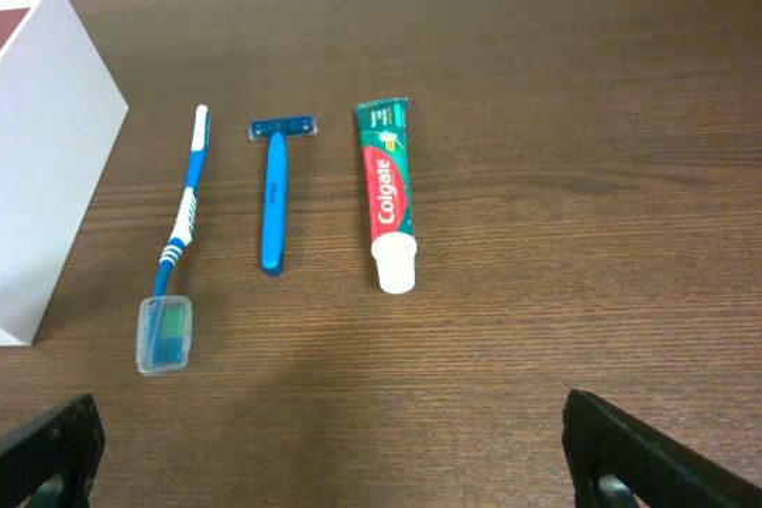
Would a block dropped immediately to the image-left of the toothbrush at x=178, y=242 crowd the space between the toothbrush at x=178, y=242 and the toothpaste tube at x=387, y=191?
No
Does nudging the toothbrush at x=178, y=242 on its right side, as the camera sees it, move it farther or closer, relative to the toothpaste tube at x=387, y=191?
Farther
